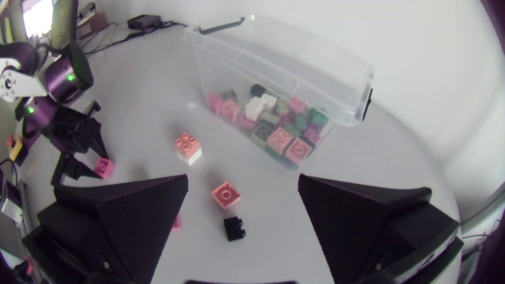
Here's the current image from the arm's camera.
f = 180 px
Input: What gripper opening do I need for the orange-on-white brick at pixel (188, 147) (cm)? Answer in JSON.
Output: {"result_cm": 5.0}
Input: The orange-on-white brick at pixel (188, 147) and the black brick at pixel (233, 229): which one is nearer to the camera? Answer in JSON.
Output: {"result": "black brick"}
